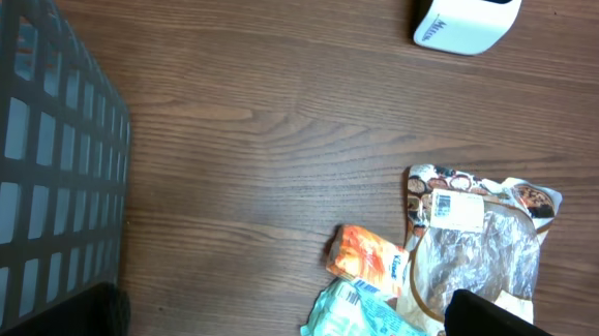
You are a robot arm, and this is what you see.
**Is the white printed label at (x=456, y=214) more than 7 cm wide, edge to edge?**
No.

